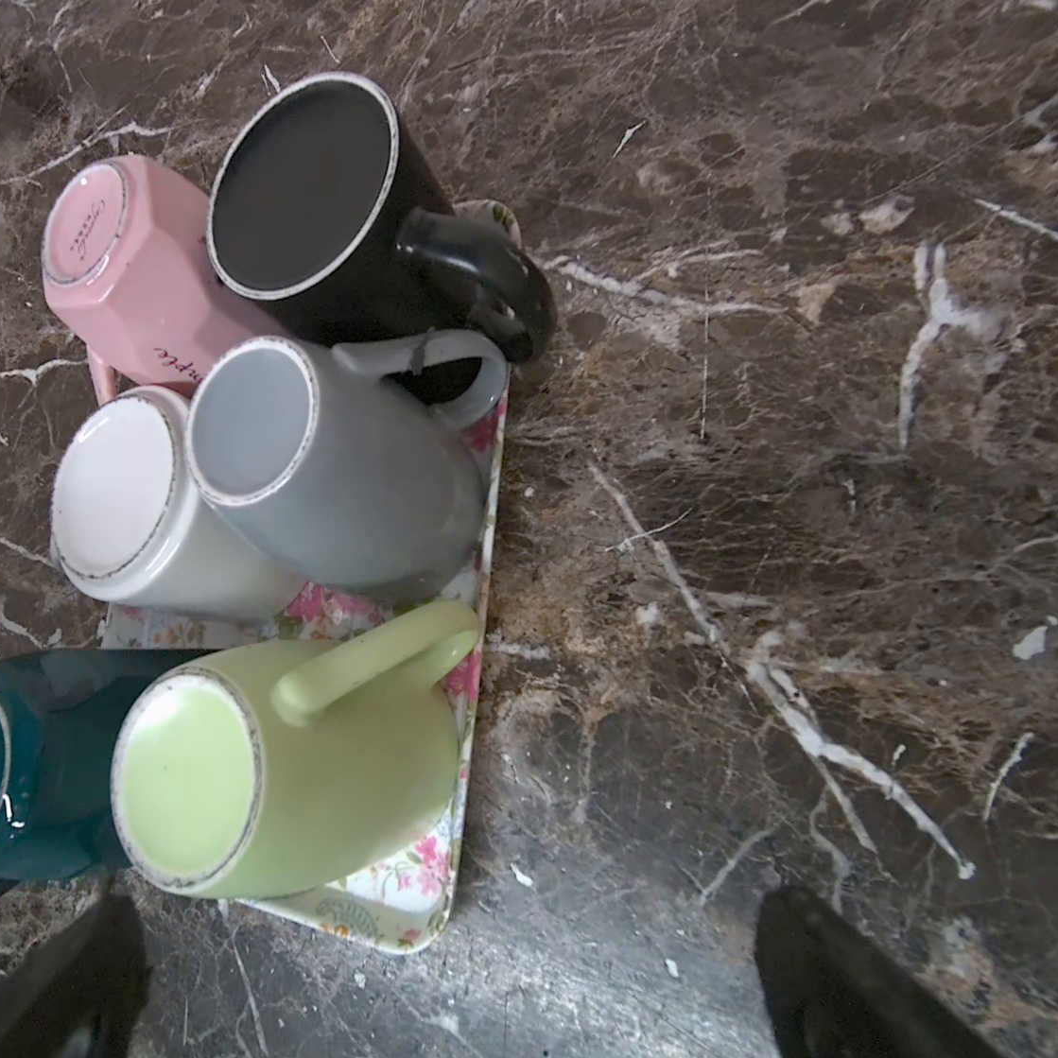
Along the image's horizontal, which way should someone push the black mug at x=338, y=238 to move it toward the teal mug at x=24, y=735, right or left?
left
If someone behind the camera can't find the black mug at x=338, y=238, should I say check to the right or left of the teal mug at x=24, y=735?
right
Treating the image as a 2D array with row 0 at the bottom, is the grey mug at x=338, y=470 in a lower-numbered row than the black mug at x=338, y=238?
yes
